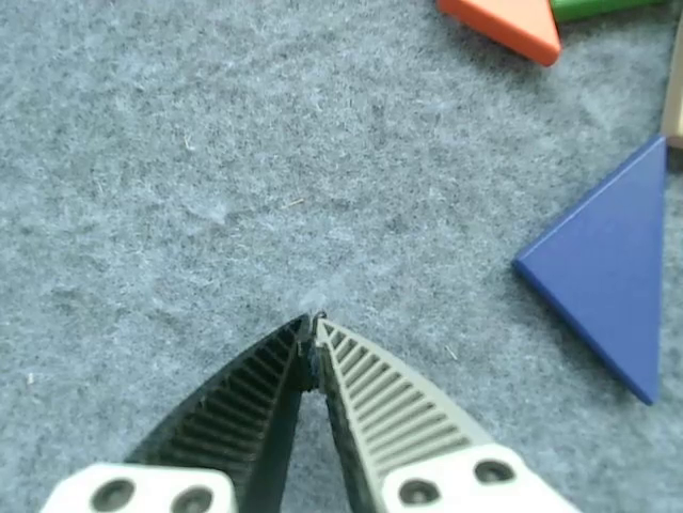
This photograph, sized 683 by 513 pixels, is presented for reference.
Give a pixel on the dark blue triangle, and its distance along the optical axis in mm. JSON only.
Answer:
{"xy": [603, 268], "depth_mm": 117}

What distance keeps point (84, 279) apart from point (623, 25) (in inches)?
6.52

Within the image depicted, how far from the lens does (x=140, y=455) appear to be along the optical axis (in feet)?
0.27

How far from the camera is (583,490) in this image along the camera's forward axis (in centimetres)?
12.3

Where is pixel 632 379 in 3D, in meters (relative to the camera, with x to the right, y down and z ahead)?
(0.070, 0.029, 0.116)

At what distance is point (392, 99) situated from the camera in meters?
0.13

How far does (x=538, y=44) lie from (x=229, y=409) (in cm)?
11.2

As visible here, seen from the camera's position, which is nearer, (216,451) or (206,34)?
(216,451)

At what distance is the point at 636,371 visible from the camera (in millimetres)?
116

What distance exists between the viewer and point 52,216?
144mm

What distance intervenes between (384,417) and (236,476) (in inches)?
1.10

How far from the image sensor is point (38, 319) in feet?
0.47

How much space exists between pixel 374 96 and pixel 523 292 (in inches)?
2.64

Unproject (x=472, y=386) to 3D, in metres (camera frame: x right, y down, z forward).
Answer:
(0.035, 0.034, 0.128)

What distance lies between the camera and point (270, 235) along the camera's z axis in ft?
0.45

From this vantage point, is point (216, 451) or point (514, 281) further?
point (514, 281)

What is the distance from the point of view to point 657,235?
117 millimetres
